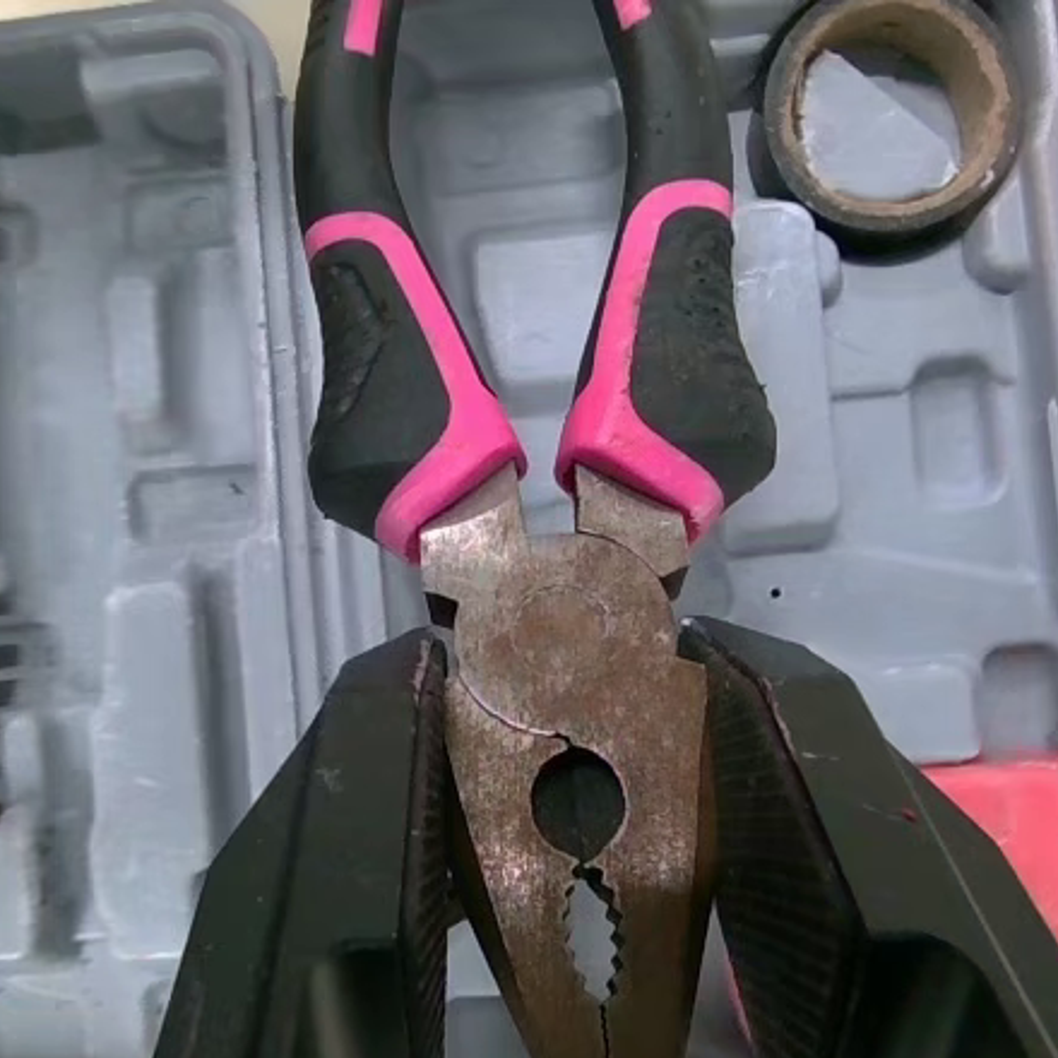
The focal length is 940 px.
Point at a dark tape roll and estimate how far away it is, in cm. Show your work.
Position in the image: (789, 109)
Endpoints: (763, 122), (1018, 122)
Span in pixels = 1018 − 763 = 255 px
Actual span ≈ 4.0 cm
Distance = focal length × actual span ÷ span in pixels = 940 × 4.0 ÷ 255 = 14.7 cm
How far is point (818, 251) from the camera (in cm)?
15.5
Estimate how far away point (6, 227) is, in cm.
17.0
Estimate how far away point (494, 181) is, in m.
0.162
